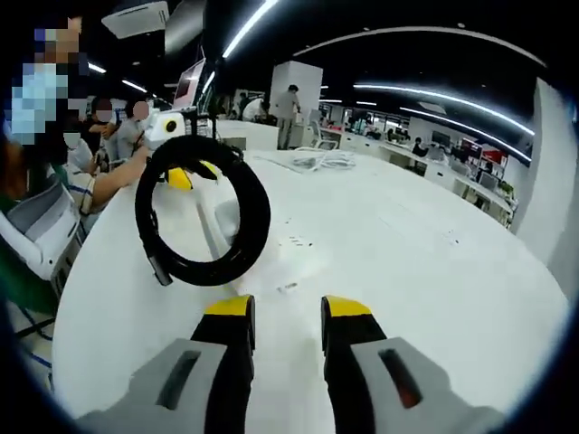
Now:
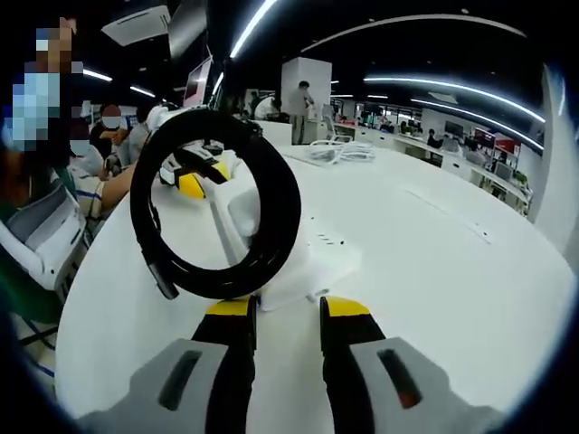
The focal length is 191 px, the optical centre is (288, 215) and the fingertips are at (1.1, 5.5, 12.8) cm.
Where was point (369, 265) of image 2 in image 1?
[334, 265]
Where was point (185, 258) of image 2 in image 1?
[180, 253]
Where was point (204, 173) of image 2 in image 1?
[192, 169]
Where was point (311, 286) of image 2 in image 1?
[281, 280]
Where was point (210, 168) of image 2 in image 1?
[199, 164]
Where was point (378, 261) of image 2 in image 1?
[344, 262]
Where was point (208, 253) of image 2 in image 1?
[196, 247]
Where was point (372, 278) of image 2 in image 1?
[336, 275]
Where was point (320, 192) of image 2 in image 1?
[297, 197]
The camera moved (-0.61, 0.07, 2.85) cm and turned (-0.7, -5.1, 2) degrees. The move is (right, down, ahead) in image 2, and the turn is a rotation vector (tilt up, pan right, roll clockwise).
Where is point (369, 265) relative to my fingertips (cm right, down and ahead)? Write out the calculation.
Same point in image 1: (334, 265)
Lens distortion: too large to triangulate
Depth by eye ≈ 16.7 cm
Right of the camera ≈ 7.7 cm
Down from the camera ≈ 4.8 cm
Offset = (right, down, depth) - fingertips = (7.7, 4.8, 16.7) - (1.1, 5.5, 12.8) = (6.6, -0.7, 3.9) cm
Between the fingers? no
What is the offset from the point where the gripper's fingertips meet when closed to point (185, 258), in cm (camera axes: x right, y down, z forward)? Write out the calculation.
Same point in image 1: (180, 253)
Lens distortion: too large to triangulate
Depth by eye ≈ 16.9 cm
Right of the camera ≈ -10.3 cm
Down from the camera ≈ 4.3 cm
Offset = (right, down, depth) - fingertips = (-10.3, 4.3, 16.9) - (1.1, 5.5, 12.8) = (-11.4, -1.2, 4.1) cm
Between the fingers? no
